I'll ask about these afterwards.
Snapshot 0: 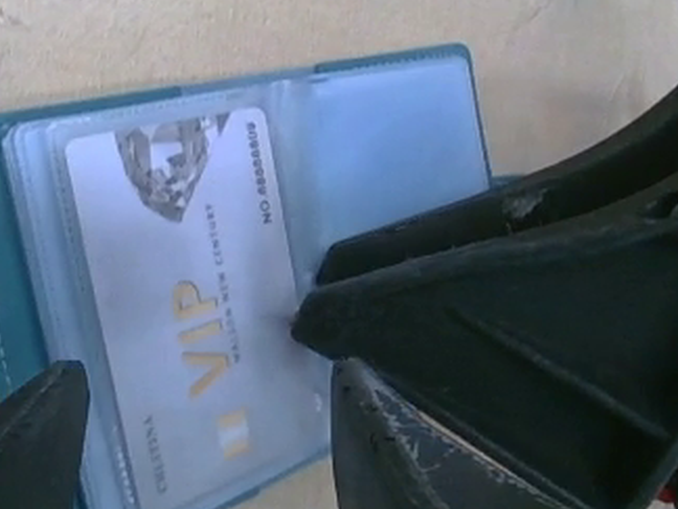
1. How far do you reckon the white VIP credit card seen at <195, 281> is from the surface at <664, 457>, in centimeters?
10.4
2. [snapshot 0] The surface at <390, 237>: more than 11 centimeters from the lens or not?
Yes
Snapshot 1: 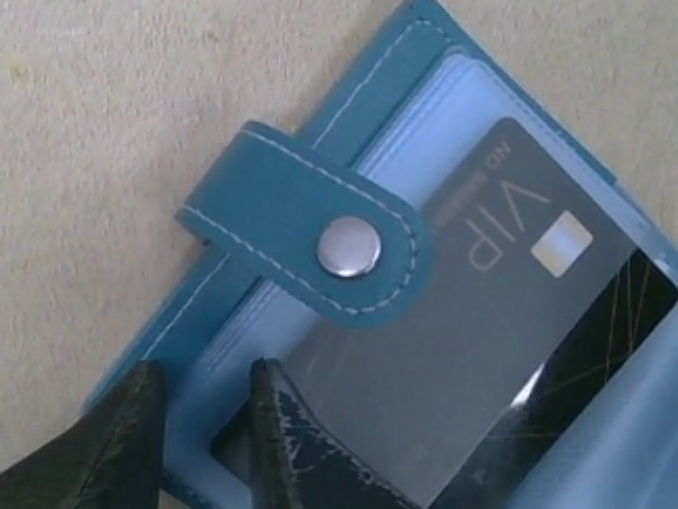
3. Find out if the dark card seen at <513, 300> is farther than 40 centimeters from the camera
No
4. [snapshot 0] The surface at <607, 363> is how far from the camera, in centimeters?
17.0
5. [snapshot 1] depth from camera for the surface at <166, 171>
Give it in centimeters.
14.7
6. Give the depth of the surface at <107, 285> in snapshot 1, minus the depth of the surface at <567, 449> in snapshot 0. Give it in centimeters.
-3.1
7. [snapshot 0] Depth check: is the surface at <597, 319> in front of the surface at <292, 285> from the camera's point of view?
Yes
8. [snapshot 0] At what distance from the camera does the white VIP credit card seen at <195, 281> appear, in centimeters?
18.7
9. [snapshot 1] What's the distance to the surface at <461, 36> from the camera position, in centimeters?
15.5
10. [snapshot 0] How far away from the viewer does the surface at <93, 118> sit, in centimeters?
17.0
